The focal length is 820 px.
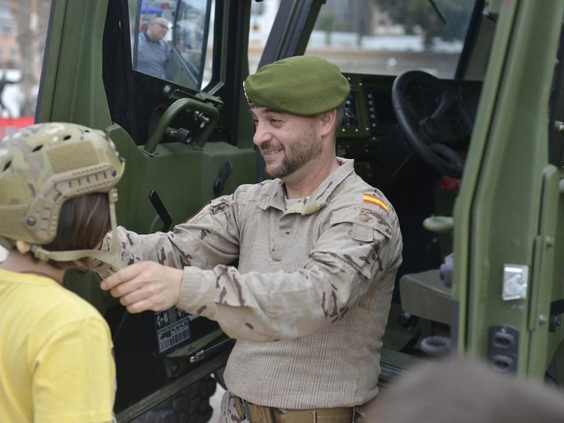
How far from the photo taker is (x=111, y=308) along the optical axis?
2.62 meters

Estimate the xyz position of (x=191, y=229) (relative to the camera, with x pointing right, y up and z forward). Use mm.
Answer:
(-269, -55, 2442)

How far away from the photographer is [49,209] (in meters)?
1.64

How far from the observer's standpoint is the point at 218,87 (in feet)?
10.5

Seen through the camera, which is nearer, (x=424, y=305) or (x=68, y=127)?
(x=68, y=127)

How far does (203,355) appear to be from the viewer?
2.94 metres

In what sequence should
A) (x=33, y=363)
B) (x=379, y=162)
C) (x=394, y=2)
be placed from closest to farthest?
(x=33, y=363), (x=379, y=162), (x=394, y=2)

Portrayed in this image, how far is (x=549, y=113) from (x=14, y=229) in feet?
3.81

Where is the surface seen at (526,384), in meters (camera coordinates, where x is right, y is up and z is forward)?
(0.22, -0.16, 0.75)

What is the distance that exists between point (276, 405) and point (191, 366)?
822 mm

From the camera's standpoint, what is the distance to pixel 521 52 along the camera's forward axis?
1620 millimetres

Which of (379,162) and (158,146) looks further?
(379,162)

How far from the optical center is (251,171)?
3197 millimetres

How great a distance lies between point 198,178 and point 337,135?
864 millimetres

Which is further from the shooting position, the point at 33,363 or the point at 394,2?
the point at 394,2

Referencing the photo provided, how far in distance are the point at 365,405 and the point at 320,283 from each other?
0.51 metres

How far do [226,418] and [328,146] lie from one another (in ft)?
2.78

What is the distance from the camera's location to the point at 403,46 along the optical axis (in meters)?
9.10

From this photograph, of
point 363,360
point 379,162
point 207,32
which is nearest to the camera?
point 363,360

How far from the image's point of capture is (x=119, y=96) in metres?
2.61

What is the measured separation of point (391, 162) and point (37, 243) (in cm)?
236

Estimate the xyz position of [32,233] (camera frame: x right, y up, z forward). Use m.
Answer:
(-0.50, -0.04, 1.64)

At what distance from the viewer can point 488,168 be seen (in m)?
1.61
